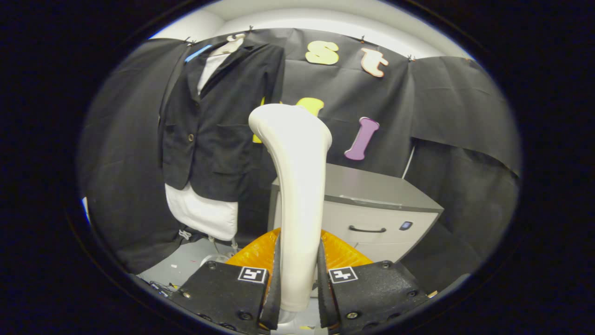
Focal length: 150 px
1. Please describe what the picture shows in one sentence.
A fisheye view shows a gripper with a smooth off-white object between its fingers, facing a black-draped backdrop with letter shapes, a dark jacket over a white garment, and a light cabinet with a grey top.
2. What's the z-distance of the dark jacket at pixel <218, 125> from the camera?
Its depth is about 35.5 cm.
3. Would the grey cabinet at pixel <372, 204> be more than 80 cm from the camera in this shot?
No
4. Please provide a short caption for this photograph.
A gripper holds a pale, curved object in front of a hanging dark jacket, a cabinet and colourful letters.
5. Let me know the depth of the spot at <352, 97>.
Looks like 73.4 cm.
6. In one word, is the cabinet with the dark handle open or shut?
Shut
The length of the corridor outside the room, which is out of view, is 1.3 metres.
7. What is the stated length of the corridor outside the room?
1.3 metres
